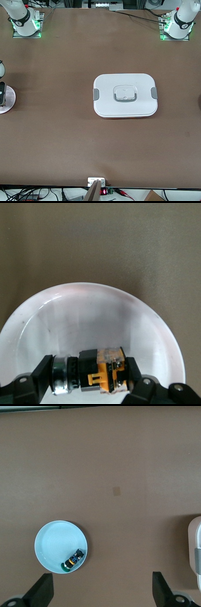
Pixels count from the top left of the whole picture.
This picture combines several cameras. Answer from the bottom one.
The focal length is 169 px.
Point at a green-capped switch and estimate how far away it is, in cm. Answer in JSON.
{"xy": [73, 560], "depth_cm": 55.0}
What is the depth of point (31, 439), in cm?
57.7
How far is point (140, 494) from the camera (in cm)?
56.4
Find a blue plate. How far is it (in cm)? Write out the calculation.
Pixel: (54, 544)
Edge pixels: (58, 520), (63, 573)
Apparent size = sqrt((63 - 58)^2 + (573 - 520)^2) = 53 px
Physical size ≈ 18.3 cm
Depth = focal length * physical size / apparent size = 169 * 18.3 / 53 = 58.4 cm
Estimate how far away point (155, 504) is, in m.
0.562
